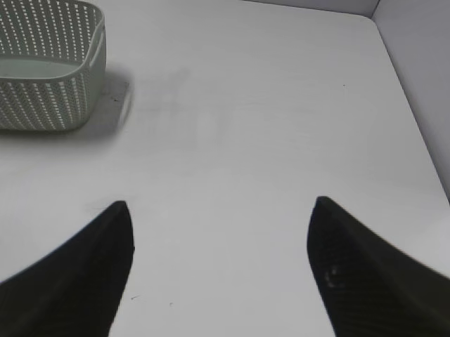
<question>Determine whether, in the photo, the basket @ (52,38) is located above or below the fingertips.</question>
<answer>Above.</answer>
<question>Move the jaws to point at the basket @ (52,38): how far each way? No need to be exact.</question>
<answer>21 centimeters to the left, then 3 centimeters up.</answer>
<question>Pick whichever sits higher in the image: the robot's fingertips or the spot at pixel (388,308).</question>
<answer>The robot's fingertips.</answer>
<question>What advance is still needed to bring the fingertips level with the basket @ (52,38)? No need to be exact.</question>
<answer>37 centimeters.</answer>
